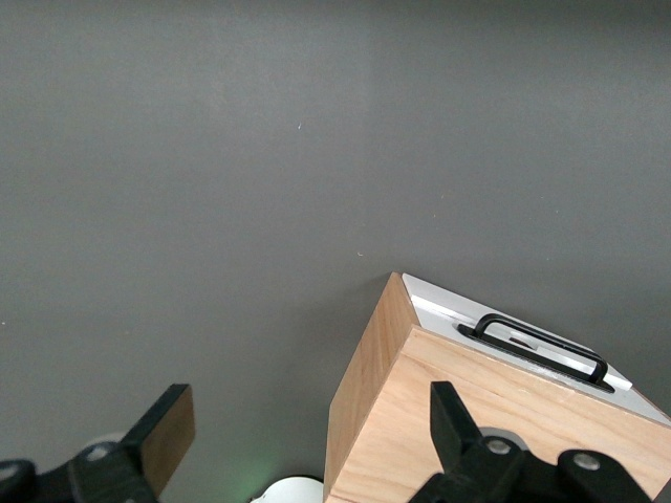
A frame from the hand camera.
Prompt: What advance is still needed to bring the fingertips level with the black handle? Round it.
Response: 30 cm along the approach axis.

Prompt: Estimate the left/right move needed to align the gripper with the black handle. Round it.
Response: From here, 18 cm to the right.

